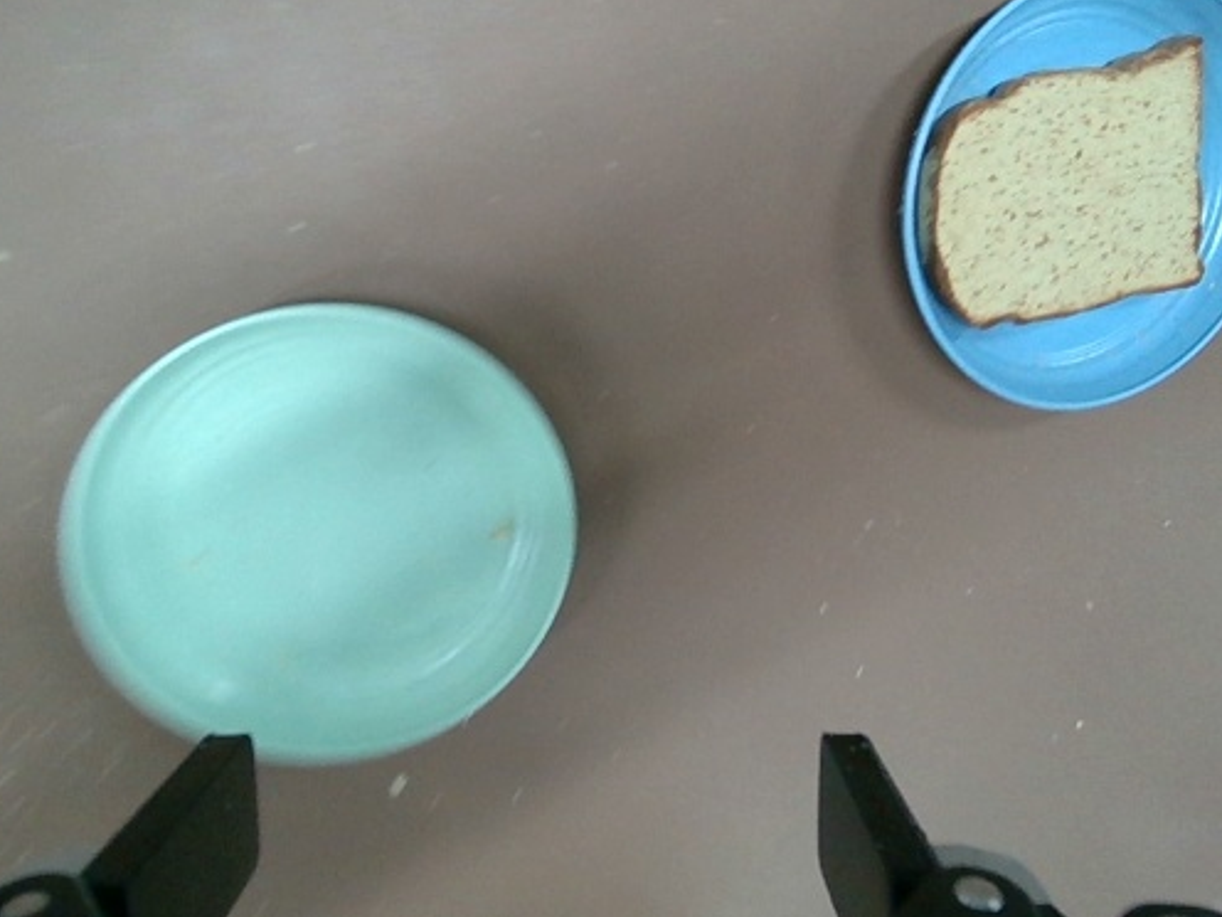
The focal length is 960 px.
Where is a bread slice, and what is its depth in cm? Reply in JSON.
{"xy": [1063, 178], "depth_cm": 42.9}
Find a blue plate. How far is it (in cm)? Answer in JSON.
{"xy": [1095, 13], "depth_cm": 42.4}
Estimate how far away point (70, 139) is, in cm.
35.2
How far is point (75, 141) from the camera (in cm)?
35.3
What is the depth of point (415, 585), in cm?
42.3
